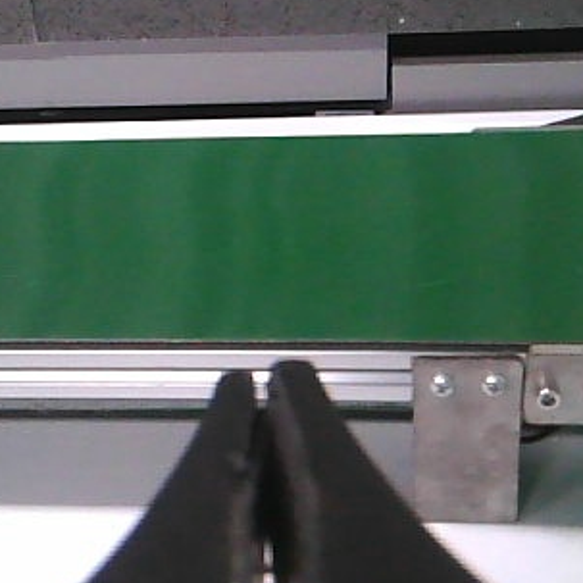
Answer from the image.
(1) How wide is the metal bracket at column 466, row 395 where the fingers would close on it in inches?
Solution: Probably around 1.3 in.
